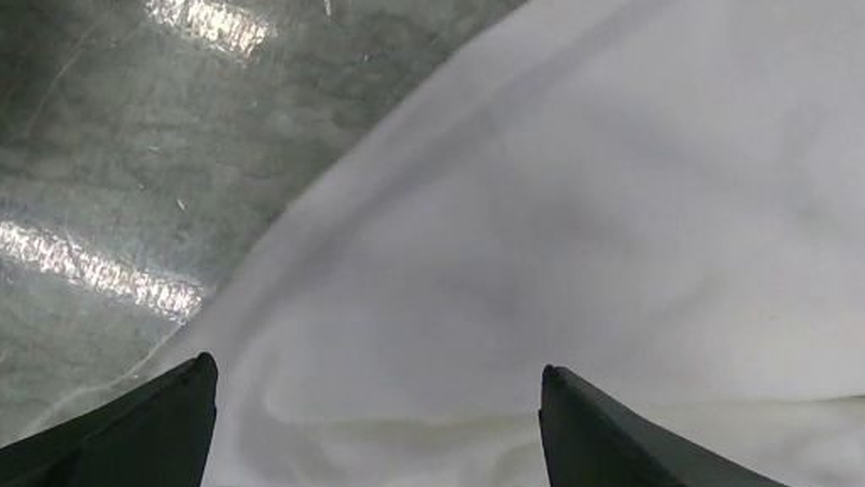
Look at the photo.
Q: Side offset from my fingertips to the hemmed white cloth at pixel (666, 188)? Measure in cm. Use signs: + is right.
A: 10.9
